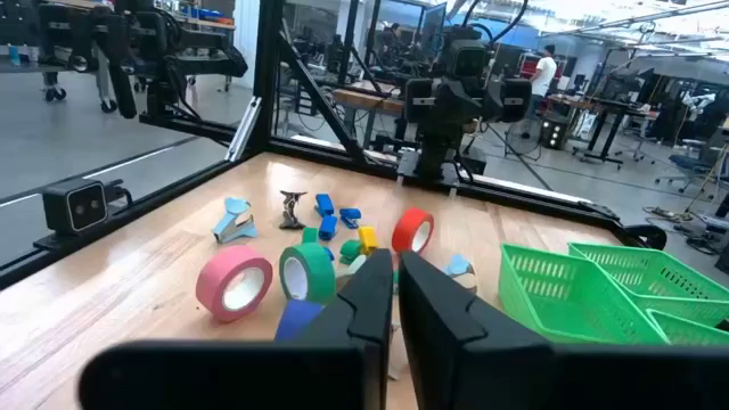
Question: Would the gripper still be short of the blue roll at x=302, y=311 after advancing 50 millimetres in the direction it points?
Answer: yes

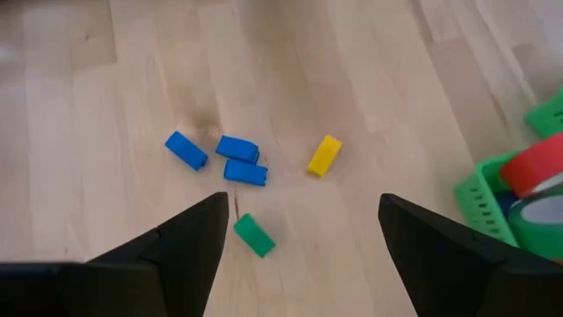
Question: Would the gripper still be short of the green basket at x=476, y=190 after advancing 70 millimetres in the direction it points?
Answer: yes

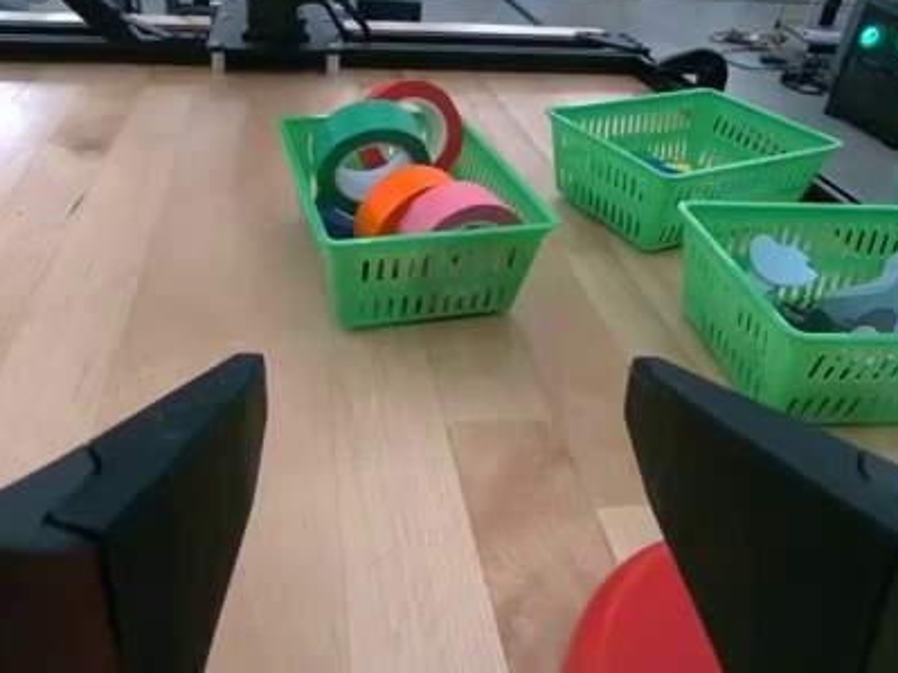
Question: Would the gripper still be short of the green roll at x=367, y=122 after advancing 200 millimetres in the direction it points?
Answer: yes

